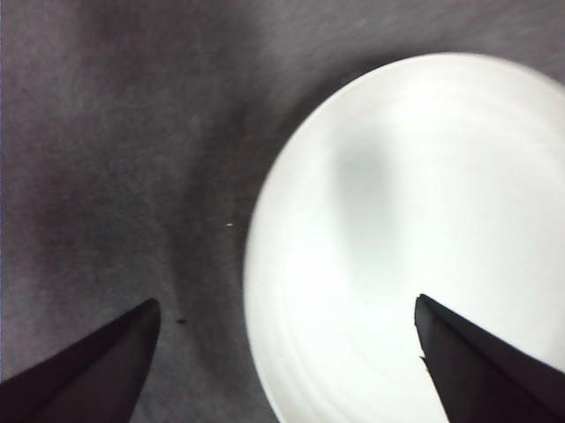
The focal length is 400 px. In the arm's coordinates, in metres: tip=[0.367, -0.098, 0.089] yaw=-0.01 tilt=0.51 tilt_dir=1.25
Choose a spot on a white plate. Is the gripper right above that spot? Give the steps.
White plate: pixel (415, 220)
Where the gripper would land: (273, 295)
Offset right in the image ≈ 0.073 m
Offset up in the image ≈ 0.033 m
Image right, in the arm's axes = (cos(yaw), sin(yaw)) = (cos(-0.01), sin(-0.01)) = (1.000, -0.010)
Image up, in the arm's axes = (-sin(yaw), cos(yaw)) = (0.010, 1.000)
Move = offset right × image right + offset up × image up = 0.073 × (1.000, -0.010) + 0.033 × (0.010, 1.000) = (0.073, 0.032) m
New position = tip + move = (0.367, -0.098) + (0.073, 0.032) = (0.440, -0.066) m
Distance to move = √(0.073² + 0.032²) = 0.080 m
Lined up (within 0.02 m)? 0.080 ≥ 0.02, so no
